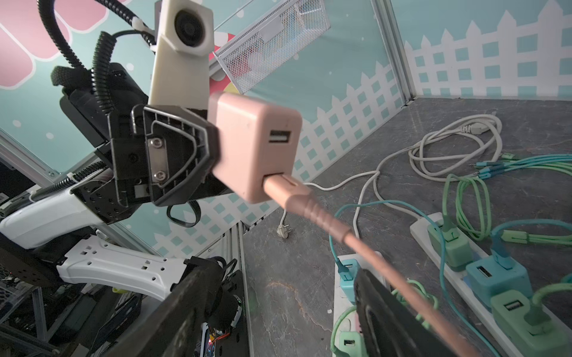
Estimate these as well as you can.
distance from camera to the surface at (278, 295)?
A. 40.6 centimeters
B. 68.9 centimeters
C. 116.9 centimeters
D. 198.2 centimeters
A
Is the surface at (383, 29) at a shallower depth than the surface at (361, 200)?
A. Yes
B. No
B
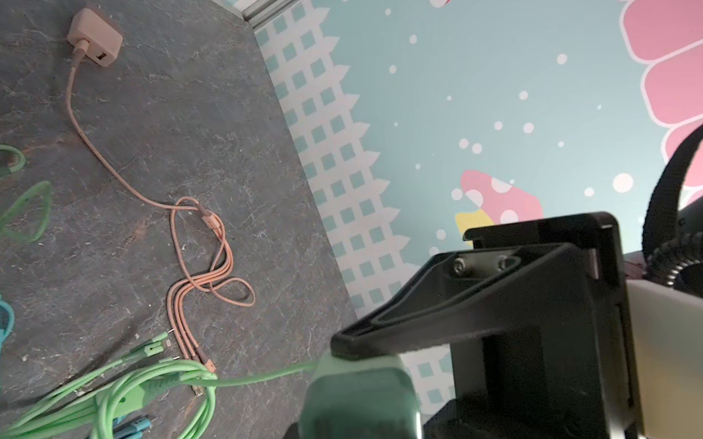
distance from camera to the surface at (566, 114)?
A. 118.4 centimeters
B. 36.7 centimeters
C. 66.0 centimeters
C
Is the surface at (516, 230) at a shallower depth than the surface at (616, 384)?
A. No
B. Yes
A
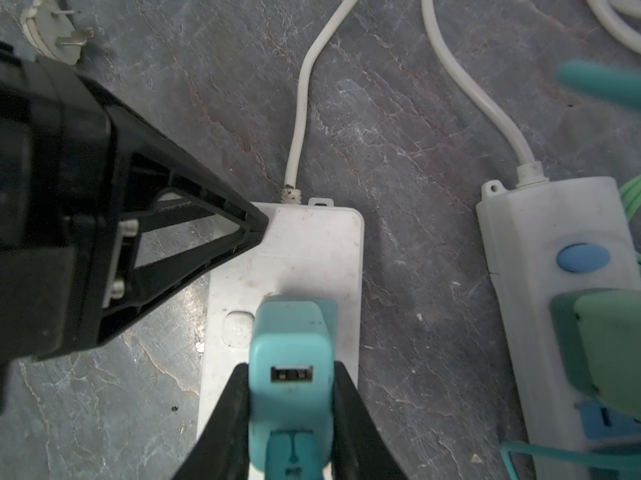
distance from camera to the surface at (494, 90)?
A. 52.0 centimeters
B. 17.5 centimeters
C. 36.2 centimeters
D. 25.2 centimeters
B
Is the surface at (254, 422) at a shallower depth than the surface at (178, 363)?
A. No
B. Yes
B
